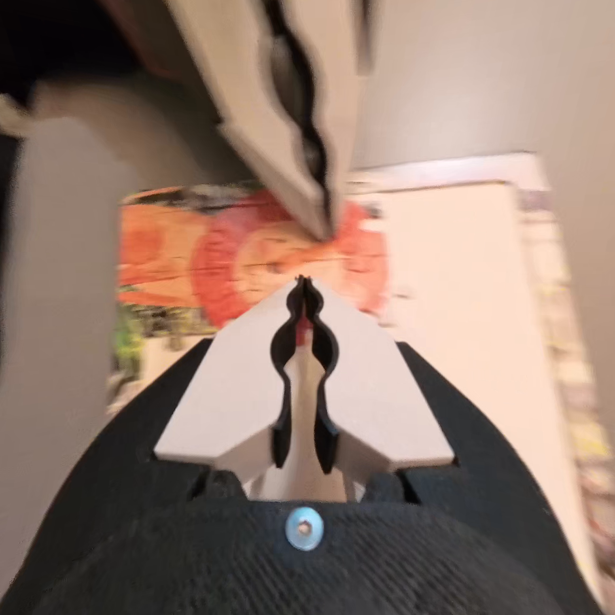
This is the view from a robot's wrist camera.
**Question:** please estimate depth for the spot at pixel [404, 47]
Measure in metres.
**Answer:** approx. 0.18 metres

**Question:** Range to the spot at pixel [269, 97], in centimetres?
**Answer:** approx. 12 centimetres

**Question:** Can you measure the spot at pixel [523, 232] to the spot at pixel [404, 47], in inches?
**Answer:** approx. 5 inches

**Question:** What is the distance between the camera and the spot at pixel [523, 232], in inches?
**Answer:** approx. 6 inches

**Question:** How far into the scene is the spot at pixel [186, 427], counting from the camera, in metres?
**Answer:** approx. 0.07 metres

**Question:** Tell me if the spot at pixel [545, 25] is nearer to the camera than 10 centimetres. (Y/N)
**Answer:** N

